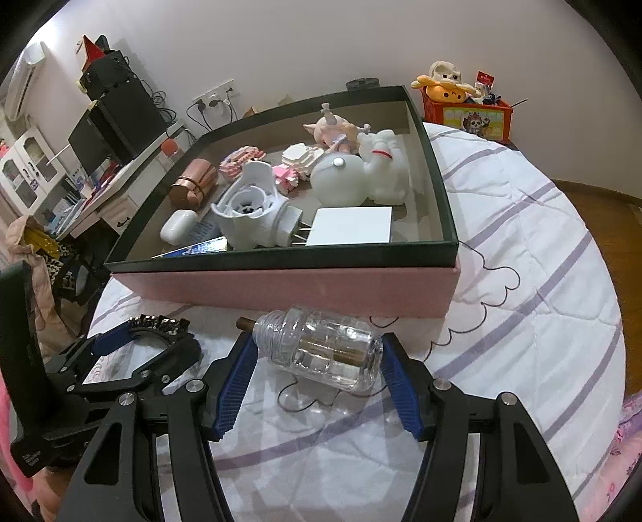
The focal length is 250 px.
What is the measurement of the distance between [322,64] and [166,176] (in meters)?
0.894

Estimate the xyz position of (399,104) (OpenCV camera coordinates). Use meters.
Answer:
(0.092, -0.187, 0.213)

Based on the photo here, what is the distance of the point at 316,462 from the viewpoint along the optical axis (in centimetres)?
9.8

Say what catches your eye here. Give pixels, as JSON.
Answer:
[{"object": "clear glass bottle", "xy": [321, 347]}]

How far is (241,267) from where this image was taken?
11.9 centimetres

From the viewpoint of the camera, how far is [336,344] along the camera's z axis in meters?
0.098

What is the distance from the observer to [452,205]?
0.161 metres

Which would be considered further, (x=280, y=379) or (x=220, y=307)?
(x=220, y=307)

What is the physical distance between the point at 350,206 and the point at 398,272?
0.080 meters

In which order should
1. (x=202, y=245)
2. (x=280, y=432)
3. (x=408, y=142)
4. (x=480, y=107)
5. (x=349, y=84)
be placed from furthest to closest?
1. (x=349, y=84)
2. (x=480, y=107)
3. (x=408, y=142)
4. (x=202, y=245)
5. (x=280, y=432)

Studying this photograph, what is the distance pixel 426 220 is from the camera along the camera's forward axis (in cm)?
15.6

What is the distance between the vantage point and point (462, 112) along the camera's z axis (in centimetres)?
60.2

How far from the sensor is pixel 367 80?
28.13 inches

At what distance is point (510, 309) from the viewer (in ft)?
0.353

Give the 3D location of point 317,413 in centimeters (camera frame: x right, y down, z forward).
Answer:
(0.1, 7.2, 11.4)

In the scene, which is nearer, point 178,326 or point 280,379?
point 280,379

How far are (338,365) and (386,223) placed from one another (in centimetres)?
8.4

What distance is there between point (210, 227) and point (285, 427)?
0.176 meters
